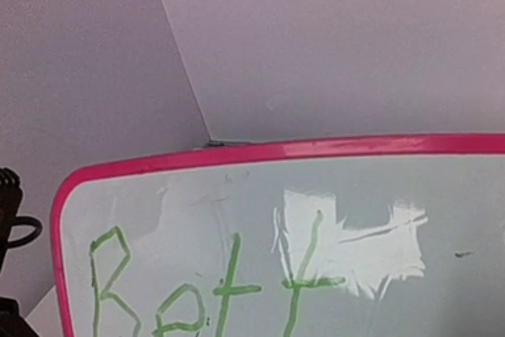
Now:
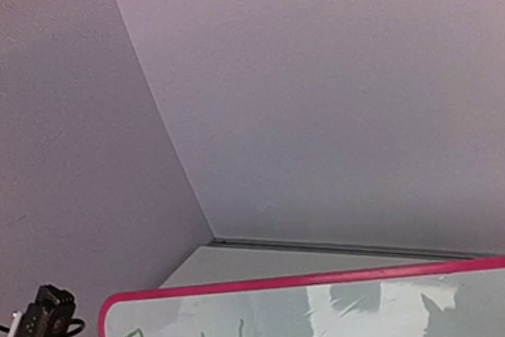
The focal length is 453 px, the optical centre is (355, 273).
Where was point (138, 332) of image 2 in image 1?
[116, 233]
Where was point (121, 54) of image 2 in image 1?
out of view
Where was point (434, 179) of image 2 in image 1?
[493, 82]
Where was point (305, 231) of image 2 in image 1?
[322, 132]
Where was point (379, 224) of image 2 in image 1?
[415, 130]
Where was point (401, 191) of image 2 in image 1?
[450, 92]
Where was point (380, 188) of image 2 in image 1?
[424, 87]
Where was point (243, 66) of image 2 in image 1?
out of view
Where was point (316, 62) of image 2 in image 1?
out of view
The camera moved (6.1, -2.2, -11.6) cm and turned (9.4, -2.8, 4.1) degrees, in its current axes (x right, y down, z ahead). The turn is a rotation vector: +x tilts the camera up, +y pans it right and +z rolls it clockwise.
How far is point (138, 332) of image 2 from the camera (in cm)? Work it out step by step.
Match in image 1: (116, 233)
Lens distortion: too large to triangulate
Depth ~ 28.4 cm
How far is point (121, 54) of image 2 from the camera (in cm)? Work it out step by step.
Match in image 1: out of view, so can't triangulate
Depth ~ 67.6 cm
